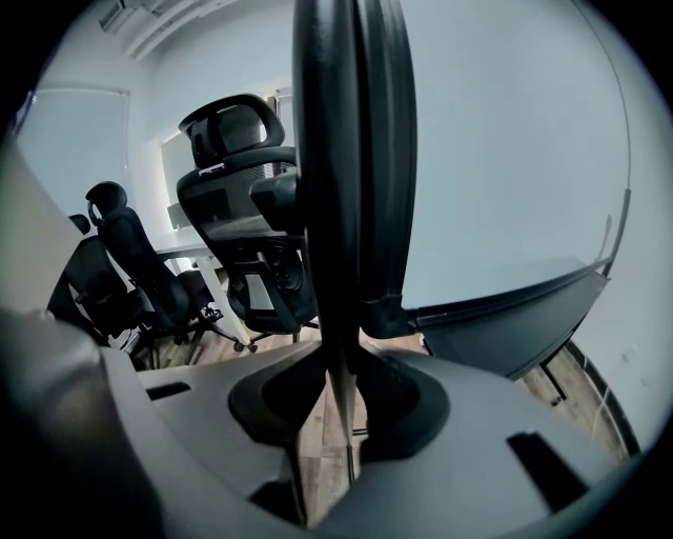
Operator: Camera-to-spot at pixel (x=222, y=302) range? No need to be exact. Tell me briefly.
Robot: Looks like 772 millimetres.
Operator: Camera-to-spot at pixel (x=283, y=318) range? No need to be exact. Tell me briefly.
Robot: Looks like 593 millimetres.
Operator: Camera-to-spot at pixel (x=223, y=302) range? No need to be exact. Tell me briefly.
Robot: Looks like 773 millimetres.
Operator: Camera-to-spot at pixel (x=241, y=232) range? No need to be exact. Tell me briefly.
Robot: Looks like 530 millimetres.
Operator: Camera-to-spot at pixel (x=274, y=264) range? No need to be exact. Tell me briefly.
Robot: Looks like 576 millimetres.
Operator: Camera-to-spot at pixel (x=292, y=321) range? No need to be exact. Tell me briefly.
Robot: Looks like 609 millimetres.
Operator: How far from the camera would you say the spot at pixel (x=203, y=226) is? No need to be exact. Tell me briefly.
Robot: The camera is 484 millimetres from the spot at pixel (x=203, y=226).
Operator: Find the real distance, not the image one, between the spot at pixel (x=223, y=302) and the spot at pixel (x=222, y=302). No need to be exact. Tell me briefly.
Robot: About 7 millimetres.
